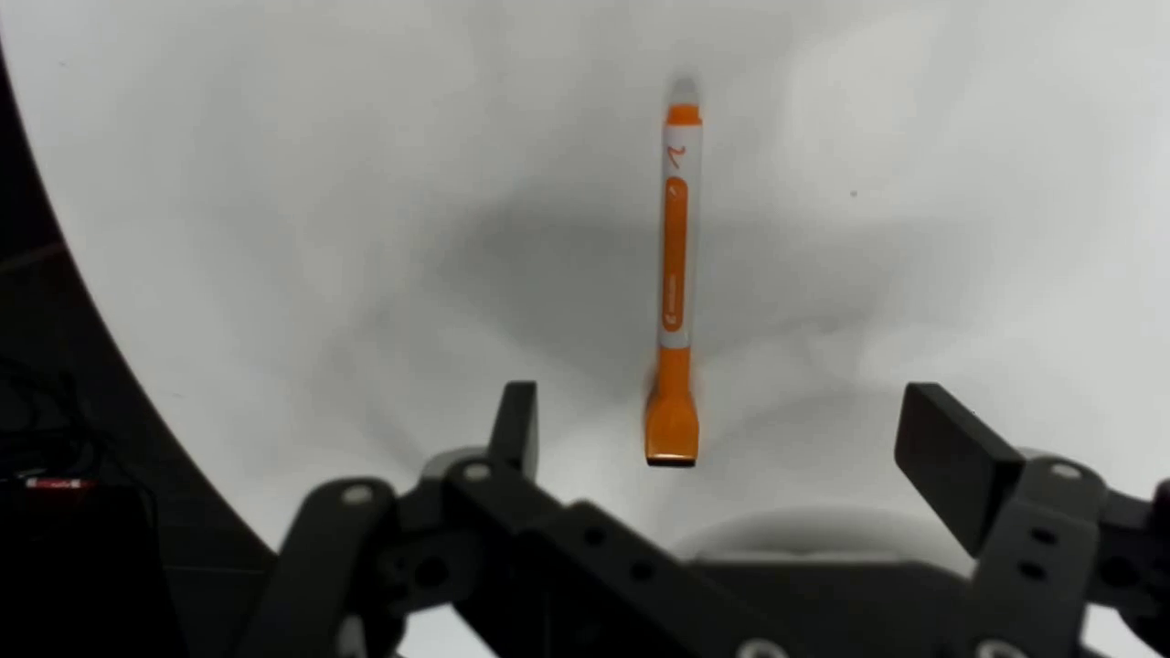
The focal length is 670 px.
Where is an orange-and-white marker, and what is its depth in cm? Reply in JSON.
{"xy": [675, 256], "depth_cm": 21.2}
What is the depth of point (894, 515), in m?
0.250
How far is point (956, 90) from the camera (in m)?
0.191
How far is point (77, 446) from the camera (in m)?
1.179
